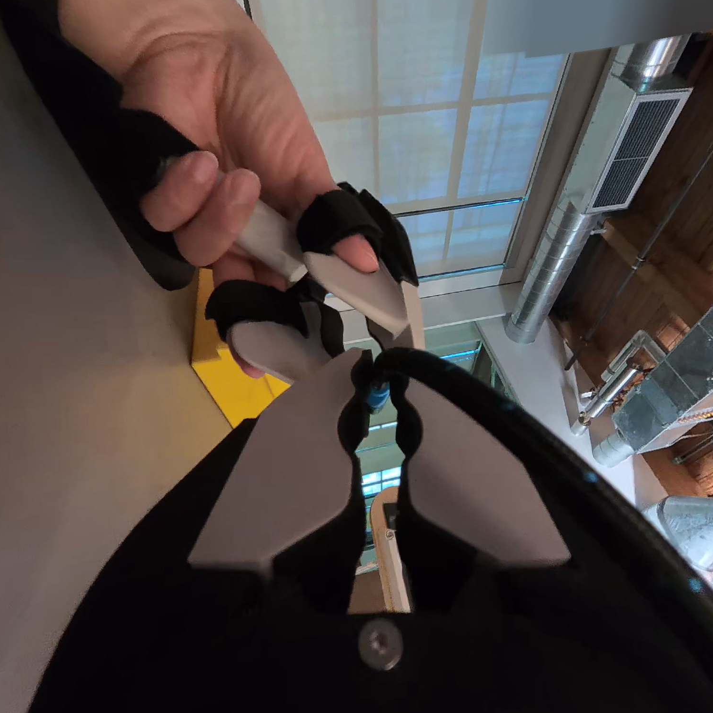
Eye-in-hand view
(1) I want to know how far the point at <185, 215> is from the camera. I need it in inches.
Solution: Somewhere near 6.5 in.
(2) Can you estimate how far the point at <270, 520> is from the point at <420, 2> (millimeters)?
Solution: 3072 mm or so.
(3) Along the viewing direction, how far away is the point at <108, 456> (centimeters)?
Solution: The camera is 18.7 cm from the point at <108, 456>.
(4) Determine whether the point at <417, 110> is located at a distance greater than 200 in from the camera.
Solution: No.
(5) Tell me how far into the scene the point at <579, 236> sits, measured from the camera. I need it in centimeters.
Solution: That's 277.1 cm.
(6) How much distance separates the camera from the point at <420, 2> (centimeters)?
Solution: About 231.4 cm from the camera.
